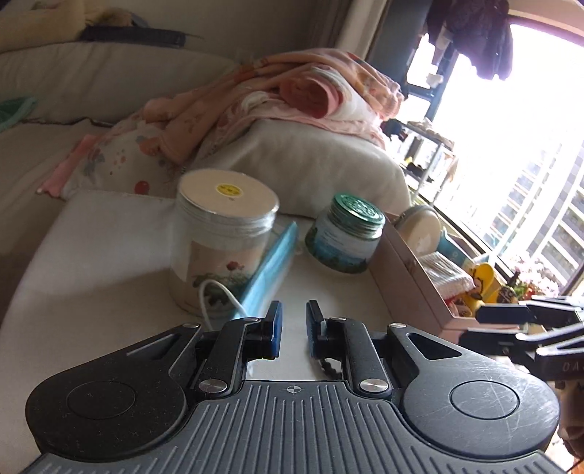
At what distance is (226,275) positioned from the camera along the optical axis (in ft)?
0.617

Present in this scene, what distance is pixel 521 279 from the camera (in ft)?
3.933

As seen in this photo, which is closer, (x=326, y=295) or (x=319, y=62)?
(x=326, y=295)

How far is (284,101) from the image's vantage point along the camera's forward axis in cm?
34.1

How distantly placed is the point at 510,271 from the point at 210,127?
80.81 inches

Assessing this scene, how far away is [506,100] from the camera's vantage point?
4.969 ft

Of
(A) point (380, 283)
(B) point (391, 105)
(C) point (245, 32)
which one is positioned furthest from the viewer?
(C) point (245, 32)

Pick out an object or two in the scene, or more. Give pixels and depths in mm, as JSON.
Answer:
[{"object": "mask", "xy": [270, 270], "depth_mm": 233}]

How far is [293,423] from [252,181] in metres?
0.187

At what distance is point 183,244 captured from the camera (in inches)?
6.98

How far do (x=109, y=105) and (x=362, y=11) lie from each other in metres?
0.795

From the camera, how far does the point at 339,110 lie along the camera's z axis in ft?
1.086

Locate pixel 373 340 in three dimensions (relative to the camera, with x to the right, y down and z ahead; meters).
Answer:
(0.029, 0.036, 0.091)

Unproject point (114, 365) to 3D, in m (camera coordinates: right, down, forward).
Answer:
(-0.049, 0.034, 0.058)

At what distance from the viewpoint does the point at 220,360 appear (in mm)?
70

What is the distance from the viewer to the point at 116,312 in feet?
0.588

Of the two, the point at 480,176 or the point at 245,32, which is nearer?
the point at 245,32

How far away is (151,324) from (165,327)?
0.012 metres
